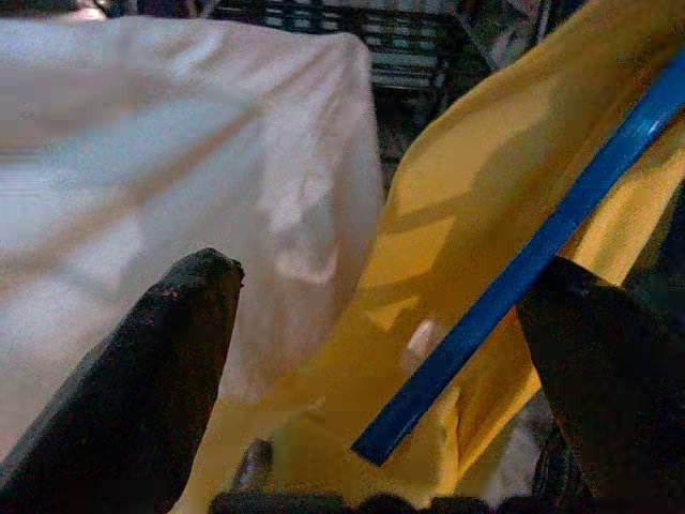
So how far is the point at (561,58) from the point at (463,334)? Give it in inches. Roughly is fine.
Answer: 3 in.
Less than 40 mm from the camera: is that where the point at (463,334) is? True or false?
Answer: False.
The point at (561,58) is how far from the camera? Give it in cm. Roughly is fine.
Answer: 12 cm.
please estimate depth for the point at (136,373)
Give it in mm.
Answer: 61 mm.
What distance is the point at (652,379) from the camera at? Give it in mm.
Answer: 61 mm.
